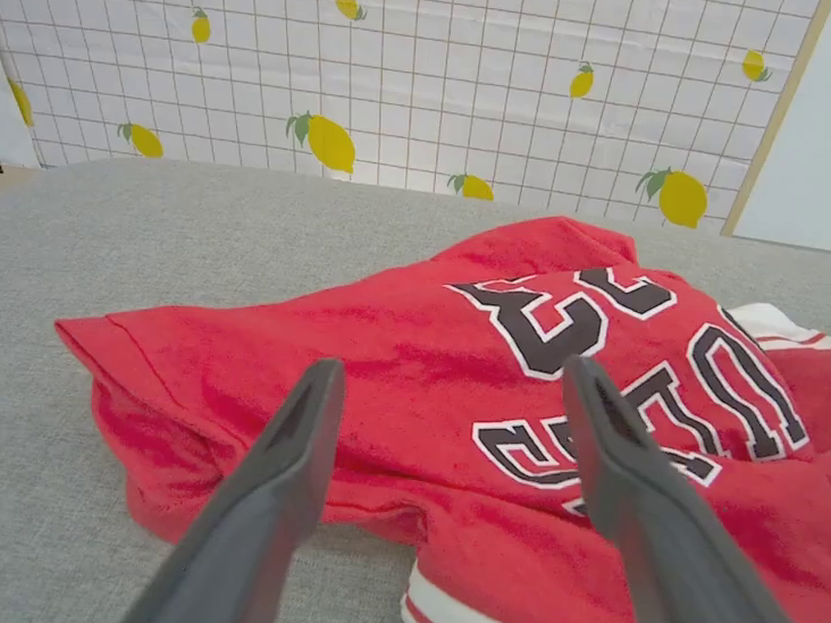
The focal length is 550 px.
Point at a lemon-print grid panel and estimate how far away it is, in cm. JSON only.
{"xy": [388, 64], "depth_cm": 82.8}
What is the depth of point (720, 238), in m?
0.42
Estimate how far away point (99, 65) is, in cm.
88.8
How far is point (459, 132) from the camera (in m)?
0.88
